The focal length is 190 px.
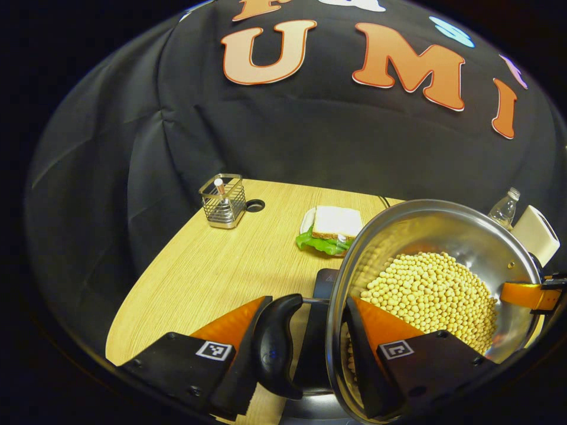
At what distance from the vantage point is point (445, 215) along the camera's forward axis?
5.67 inches

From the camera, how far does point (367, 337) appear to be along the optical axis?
0.07 meters

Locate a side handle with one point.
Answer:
[277, 345]

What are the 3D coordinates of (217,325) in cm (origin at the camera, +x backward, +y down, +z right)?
(-8.6, 7.4, -4.1)

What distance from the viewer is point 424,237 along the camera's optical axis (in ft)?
0.54

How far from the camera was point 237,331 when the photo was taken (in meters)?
0.08

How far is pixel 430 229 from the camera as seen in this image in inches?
6.19

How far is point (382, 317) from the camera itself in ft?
0.27

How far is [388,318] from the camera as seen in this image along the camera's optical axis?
81 millimetres

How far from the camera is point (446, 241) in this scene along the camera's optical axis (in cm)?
15.9
